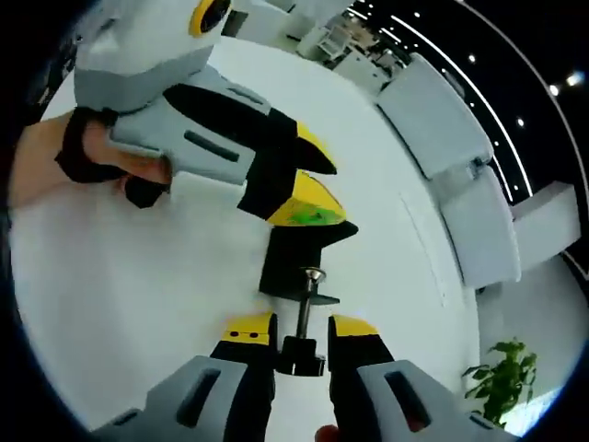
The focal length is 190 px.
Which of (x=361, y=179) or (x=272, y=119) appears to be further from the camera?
(x=361, y=179)

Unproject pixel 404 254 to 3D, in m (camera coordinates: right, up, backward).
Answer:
(0.159, -0.052, -0.278)

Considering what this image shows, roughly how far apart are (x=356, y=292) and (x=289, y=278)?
0.093m

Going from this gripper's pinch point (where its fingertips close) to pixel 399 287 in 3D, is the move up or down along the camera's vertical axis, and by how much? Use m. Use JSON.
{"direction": "down", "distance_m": 0.037}

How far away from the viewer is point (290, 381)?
0.111 metres

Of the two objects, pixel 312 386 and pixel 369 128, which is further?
pixel 369 128

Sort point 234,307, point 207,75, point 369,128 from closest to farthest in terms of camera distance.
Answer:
point 207,75, point 234,307, point 369,128

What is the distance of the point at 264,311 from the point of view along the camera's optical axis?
0.418 feet

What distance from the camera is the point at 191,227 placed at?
0.395ft

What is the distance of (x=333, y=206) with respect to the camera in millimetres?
112

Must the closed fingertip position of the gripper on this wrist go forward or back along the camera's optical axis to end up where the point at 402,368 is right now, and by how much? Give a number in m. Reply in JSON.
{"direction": "back", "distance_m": 0.079}

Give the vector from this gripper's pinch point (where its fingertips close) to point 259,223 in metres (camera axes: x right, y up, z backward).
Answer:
(-0.048, 0.054, -0.027)

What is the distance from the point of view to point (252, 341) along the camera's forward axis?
0.073 meters

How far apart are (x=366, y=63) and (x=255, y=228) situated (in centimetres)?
278.7

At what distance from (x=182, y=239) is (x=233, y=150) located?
78mm

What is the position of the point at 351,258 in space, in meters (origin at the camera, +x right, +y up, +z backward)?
(0.050, -0.039, -0.201)

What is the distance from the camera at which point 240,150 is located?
0.250 ft

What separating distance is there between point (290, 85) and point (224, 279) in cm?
33.4

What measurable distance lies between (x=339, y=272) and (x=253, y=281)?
0.088m

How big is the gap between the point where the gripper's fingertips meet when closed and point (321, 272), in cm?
2.4

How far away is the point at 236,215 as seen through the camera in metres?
0.146

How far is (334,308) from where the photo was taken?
163 millimetres

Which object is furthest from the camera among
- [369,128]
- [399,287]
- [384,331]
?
[369,128]

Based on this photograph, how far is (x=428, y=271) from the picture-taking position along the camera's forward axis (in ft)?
1.046

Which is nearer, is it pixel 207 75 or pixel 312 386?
pixel 207 75

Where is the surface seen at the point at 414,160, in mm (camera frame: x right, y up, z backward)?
(386, 214, -581)

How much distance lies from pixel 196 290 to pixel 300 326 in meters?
0.070
